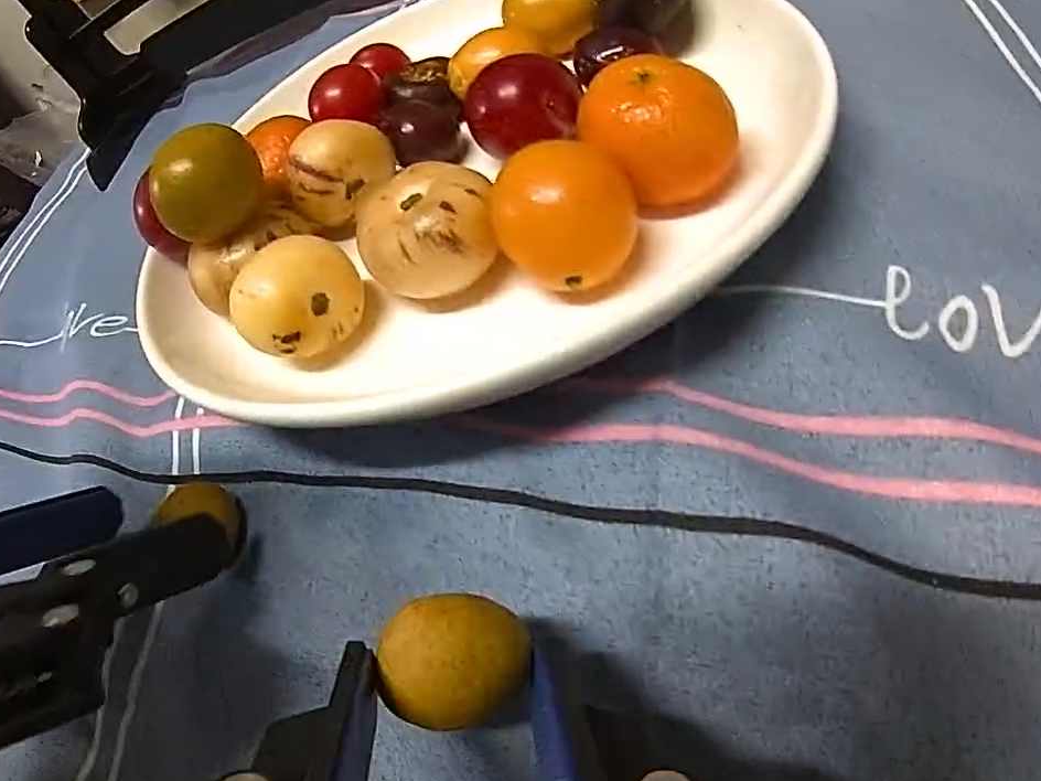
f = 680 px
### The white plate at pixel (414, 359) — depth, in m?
Approx. 0.188 meters

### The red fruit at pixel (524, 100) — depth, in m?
Approx. 0.184 meters

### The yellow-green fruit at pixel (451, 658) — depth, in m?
Approx. 0.110 meters

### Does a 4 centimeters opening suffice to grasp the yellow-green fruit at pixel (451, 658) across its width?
Yes

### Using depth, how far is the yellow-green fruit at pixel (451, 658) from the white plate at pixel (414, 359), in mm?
Approx. 101 millimeters

